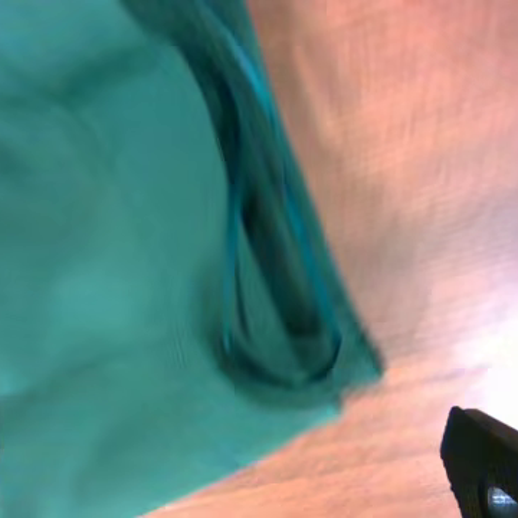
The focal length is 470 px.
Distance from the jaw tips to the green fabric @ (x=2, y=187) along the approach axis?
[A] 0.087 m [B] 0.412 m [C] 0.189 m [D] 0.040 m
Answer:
[A] 0.087 m
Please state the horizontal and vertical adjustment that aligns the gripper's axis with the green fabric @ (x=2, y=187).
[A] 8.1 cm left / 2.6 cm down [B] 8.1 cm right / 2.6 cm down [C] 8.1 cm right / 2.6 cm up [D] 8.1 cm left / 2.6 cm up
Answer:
[D] 8.1 cm left / 2.6 cm up
